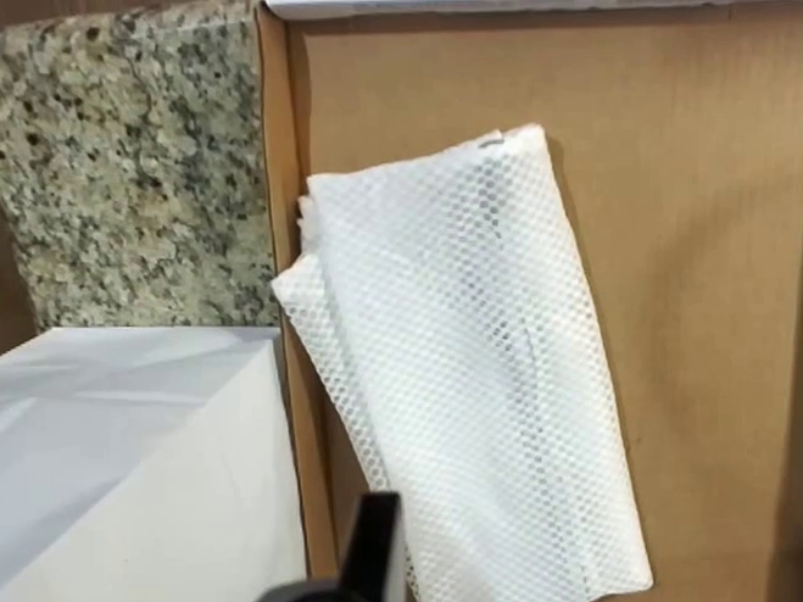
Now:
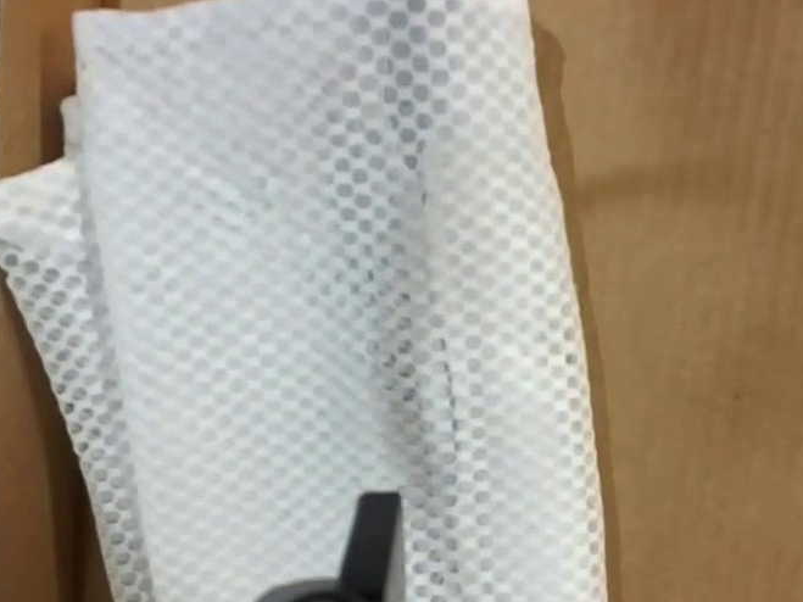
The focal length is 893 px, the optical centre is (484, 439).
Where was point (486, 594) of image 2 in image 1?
[559, 441]
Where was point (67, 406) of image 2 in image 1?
[326, 378]
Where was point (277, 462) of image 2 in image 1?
[442, 391]
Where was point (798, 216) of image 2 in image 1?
[697, 219]
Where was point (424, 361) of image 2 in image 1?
[514, 330]
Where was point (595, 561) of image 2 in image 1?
[612, 416]
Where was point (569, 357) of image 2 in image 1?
[587, 316]
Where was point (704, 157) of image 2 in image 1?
[644, 195]
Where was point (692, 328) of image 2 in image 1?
[647, 285]
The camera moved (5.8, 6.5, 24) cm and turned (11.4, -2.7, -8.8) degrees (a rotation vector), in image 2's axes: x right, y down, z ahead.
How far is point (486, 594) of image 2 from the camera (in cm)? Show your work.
In image 1: (559, 441)
Lens distortion: small
Without the rotation = (559, 441) rotated by (-11.4, 2.7, 8.8) degrees = (589, 636)
Parallax in x = 589 - 486 = 103 px
Pixels from centre = 589 - 484 = 105 px
Depth = (focal length * move right - pixels from centre * move ahead) / parallax = (893 * 5.8 - 105 * 24) / 103 = (5179.4 - 2520) / 103 = 2659.4 / 103 = 25.8 cm
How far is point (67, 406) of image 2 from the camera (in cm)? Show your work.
In image 1: (326, 378)
Lens distortion: small
Without the rotation = (326, 378) rotated by (-11.4, 2.7, 8.8) degrees = (366, 535)
Parallax in x = 366 - 67 = 299 px
Pixels from centre = 366 - 484 = -118 px
Depth = (focal length * move right - pixels from centre * move ahead) / parallax = (893 * 5.8 - (-118) * 24) / 299 = (5179.4 - (-2832)) / 299 = 8011.4 / 299 = 26.8 cm
